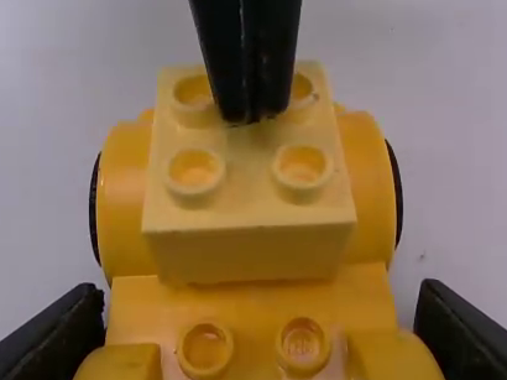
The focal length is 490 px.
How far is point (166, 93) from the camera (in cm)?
8.6
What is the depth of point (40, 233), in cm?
11.8
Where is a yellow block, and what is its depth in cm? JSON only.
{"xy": [249, 203], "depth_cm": 7.3}
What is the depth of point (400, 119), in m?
0.139
